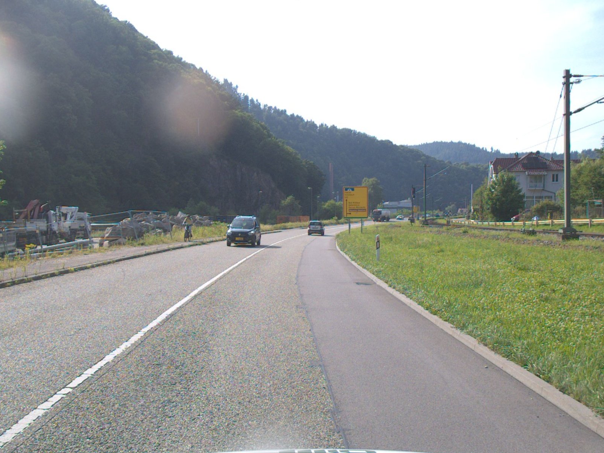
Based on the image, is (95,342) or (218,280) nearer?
(95,342)

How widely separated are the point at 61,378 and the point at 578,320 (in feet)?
21.7

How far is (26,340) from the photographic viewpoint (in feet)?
25.6

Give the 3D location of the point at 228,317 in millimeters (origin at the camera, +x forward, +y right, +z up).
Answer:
(10318, -1240, -1461)

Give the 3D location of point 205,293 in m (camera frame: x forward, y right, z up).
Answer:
(13.43, -2.11, -1.41)

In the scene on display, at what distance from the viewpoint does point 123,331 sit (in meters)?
8.64

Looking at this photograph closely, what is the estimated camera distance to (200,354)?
7.25m

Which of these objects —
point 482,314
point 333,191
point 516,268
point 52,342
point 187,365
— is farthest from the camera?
point 333,191

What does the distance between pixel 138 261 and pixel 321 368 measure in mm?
17818

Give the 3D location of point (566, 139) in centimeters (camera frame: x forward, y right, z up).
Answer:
(2874, 1239, 387)

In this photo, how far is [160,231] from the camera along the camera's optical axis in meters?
45.8

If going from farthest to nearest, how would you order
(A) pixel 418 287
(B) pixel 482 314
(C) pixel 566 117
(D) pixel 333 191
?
(D) pixel 333 191
(C) pixel 566 117
(A) pixel 418 287
(B) pixel 482 314

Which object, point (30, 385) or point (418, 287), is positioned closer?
point (30, 385)

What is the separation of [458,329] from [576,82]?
895 inches

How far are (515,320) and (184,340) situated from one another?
4611 mm

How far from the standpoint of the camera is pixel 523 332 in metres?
7.47

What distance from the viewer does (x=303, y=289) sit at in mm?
14638

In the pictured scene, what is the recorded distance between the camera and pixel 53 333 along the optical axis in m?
8.45

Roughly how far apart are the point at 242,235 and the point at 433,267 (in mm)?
21497

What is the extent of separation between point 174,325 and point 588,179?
75.6 metres

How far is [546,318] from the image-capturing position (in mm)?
8532

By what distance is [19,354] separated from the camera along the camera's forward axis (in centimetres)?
703

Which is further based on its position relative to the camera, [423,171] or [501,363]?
[423,171]
